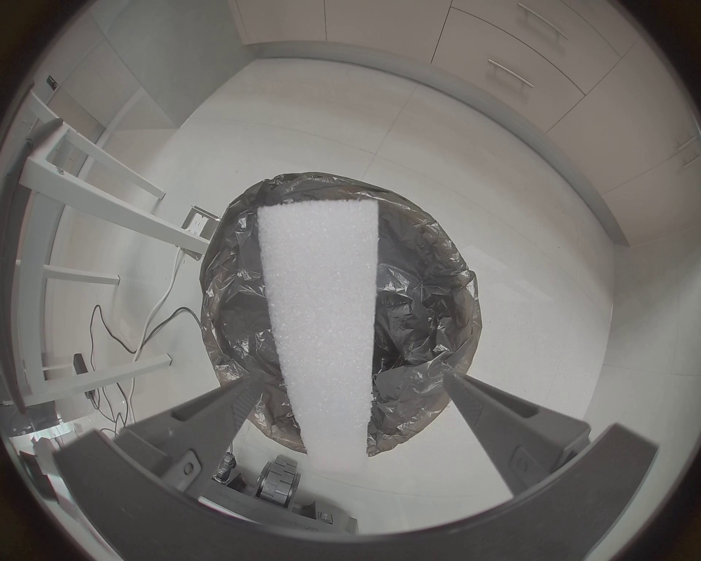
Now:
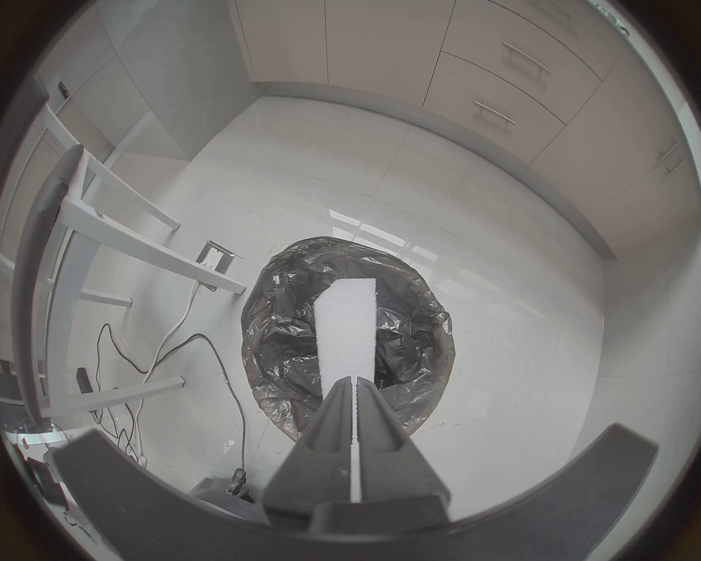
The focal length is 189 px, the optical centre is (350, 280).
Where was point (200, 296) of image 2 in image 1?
[184, 266]
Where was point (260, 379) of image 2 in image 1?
[221, 356]
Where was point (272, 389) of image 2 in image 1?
[236, 369]
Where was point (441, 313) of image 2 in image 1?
[465, 271]
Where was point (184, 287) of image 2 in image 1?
[168, 258]
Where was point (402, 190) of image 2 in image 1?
[408, 147]
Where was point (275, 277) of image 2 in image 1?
[241, 220]
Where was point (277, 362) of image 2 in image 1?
[247, 334]
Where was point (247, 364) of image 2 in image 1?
[206, 336]
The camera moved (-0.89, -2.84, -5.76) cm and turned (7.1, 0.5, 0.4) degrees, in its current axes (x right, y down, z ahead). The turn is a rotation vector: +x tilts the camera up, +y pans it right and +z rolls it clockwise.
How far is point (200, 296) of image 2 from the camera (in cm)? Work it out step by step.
Same point in image 1: (184, 266)
Lens distortion: too large to triangulate
Estimated depth ≈ 43.8 cm
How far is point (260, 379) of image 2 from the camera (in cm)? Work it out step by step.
Same point in image 1: (221, 356)
Lens distortion: too large to triangulate
Estimated depth ≈ 18.0 cm
